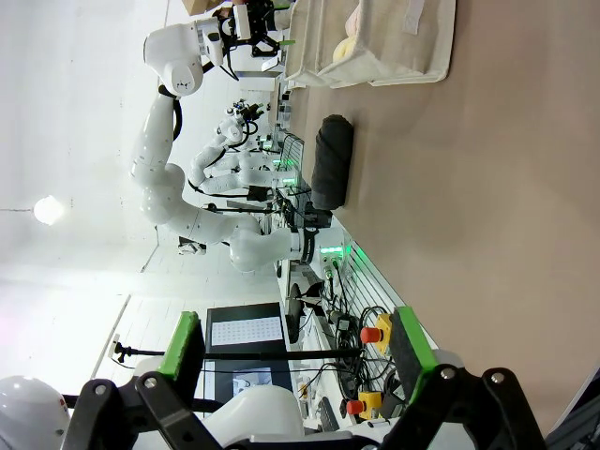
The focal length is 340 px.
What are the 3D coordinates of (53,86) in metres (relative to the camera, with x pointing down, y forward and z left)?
(-2.172, 3.820, 3.705)

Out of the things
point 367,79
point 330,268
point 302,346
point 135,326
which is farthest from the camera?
point 135,326

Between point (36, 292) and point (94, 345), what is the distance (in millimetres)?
1452

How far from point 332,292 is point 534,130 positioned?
1.03 meters

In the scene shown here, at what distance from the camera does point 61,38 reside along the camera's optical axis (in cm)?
359.7

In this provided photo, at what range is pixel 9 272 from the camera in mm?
3659

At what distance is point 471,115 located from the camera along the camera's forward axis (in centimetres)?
34.0

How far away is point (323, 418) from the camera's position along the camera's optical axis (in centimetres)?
115.7

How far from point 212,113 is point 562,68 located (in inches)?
193.34

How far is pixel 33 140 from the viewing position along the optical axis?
3.97 m

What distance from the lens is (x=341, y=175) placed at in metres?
0.74

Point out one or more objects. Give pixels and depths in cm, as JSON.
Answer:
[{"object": "dark grey towel", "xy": [333, 159], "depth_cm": 72.1}]

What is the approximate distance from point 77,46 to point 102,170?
198.5 centimetres

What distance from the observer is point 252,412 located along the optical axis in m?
0.42

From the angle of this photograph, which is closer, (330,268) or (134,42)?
(330,268)

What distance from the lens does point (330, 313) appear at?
48.70 inches

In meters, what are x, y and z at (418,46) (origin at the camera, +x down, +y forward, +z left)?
(-0.231, 0.365, -0.147)

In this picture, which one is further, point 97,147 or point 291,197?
point 97,147
